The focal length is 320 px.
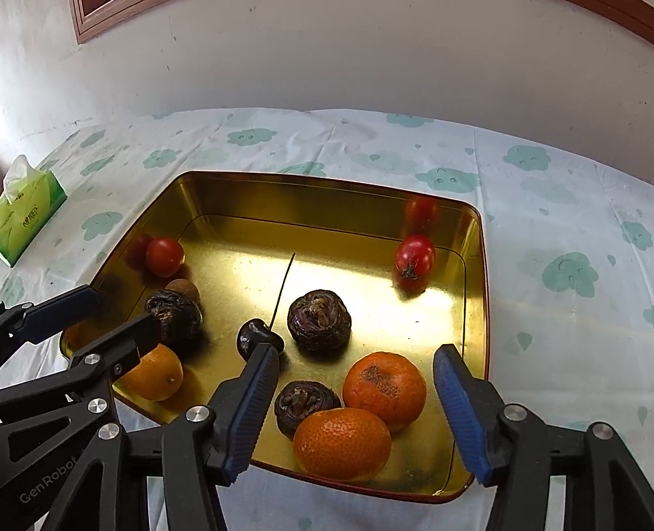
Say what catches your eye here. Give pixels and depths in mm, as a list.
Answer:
- small wrinkled fruit (307, 401): 148 mm
- gold tray (479, 279): 163 mm
- dark cherry (255, 333): 176 mm

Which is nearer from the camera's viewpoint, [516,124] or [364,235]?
[364,235]

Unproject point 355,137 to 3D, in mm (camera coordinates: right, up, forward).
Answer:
(31, 149, 352)

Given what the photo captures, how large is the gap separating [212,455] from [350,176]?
0.279 meters

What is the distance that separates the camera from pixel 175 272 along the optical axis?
22.9 centimetres

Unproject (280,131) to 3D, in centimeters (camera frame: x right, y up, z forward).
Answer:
(-6.1, 16.6, 37.4)

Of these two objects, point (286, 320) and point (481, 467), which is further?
point (286, 320)

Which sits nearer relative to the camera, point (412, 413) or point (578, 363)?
point (412, 413)

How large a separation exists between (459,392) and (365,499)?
0.320 ft

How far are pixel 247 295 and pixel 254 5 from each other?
512 mm

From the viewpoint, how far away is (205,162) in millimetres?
347

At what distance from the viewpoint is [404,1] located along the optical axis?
350 millimetres

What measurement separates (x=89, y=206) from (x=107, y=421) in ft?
1.186

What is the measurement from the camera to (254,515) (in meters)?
0.128

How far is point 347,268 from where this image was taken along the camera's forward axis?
22.9cm

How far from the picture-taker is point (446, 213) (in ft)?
0.669

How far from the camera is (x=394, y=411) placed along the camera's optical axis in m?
0.135

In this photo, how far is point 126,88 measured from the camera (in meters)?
0.599
